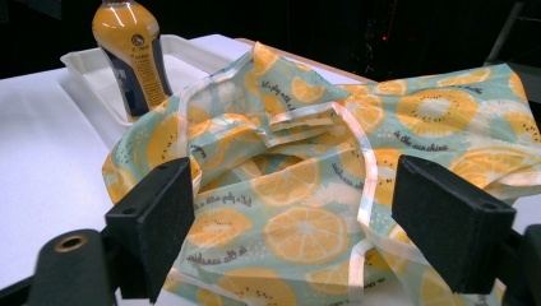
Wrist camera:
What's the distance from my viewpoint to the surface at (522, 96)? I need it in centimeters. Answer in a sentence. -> The distance between the lens and the surface at (522, 96) is 18.6 centimeters.
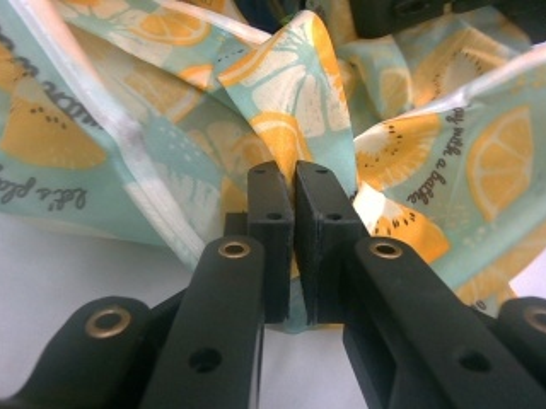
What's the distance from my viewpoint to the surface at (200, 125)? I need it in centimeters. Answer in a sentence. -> The distance between the lens and the surface at (200, 125) is 11.3 centimeters.
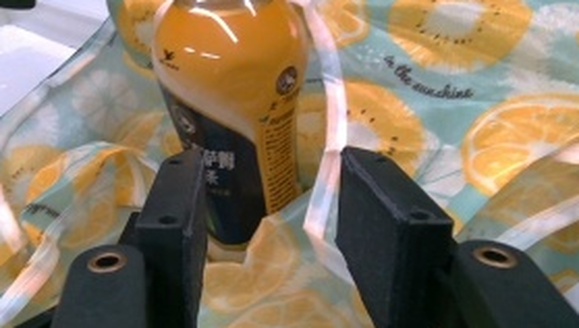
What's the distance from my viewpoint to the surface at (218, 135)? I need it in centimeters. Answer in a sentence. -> The distance between the lens and the surface at (218, 135) is 17.1 centimeters.
